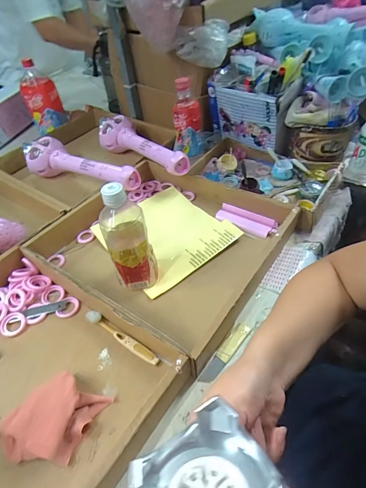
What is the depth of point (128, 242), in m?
0.434
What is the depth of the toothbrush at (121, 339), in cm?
44.2
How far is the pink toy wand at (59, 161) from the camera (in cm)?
70.6
